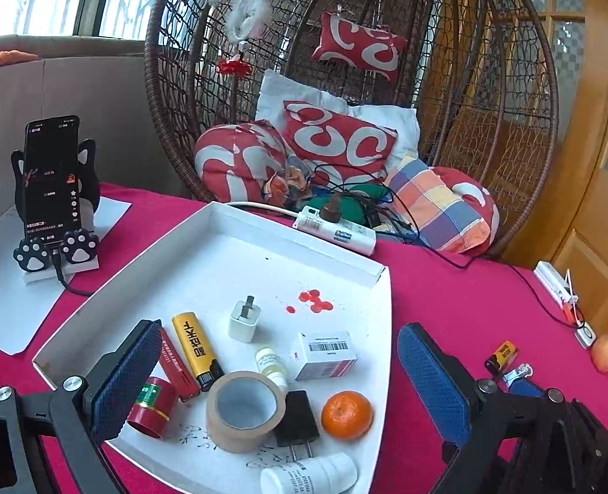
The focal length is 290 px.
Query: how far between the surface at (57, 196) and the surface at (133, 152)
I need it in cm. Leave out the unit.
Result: 51.0
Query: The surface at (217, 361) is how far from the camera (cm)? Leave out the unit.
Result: 21.7
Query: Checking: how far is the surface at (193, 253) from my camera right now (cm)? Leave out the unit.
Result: 33.3
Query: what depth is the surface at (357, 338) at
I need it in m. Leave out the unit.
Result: 0.295
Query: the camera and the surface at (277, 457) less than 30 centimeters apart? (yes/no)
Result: Yes.
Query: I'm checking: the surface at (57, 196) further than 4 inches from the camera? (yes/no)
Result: Yes.
